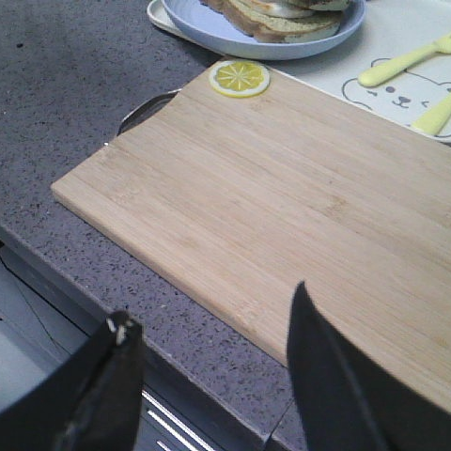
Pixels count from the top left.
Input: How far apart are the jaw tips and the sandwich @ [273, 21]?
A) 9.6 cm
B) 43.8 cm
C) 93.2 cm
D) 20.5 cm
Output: B) 43.8 cm
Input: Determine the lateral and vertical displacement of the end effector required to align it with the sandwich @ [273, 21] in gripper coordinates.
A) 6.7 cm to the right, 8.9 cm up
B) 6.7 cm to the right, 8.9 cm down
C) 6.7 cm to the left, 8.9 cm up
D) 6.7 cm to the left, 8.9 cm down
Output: A) 6.7 cm to the right, 8.9 cm up
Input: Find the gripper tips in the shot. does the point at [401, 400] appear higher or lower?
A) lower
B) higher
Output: A) lower
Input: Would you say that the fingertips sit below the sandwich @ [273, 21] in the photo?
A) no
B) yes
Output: B) yes
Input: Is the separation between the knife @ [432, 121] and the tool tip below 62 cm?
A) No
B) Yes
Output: B) Yes
